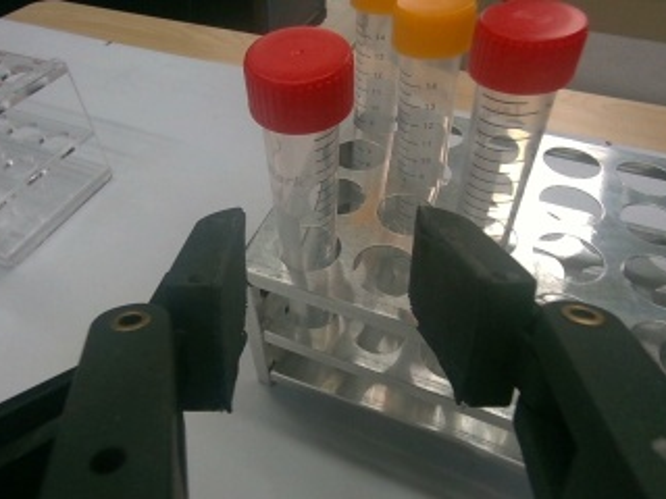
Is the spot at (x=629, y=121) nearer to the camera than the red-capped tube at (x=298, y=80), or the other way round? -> red-capped tube at (x=298, y=80)
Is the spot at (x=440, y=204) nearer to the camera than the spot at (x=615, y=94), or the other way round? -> spot at (x=440, y=204)
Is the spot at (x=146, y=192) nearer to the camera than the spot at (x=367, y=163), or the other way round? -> spot at (x=367, y=163)
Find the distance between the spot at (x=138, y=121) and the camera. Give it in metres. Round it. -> 0.30
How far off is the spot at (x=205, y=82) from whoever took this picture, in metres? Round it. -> 0.34
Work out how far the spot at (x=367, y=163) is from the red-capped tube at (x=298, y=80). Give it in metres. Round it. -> 0.08
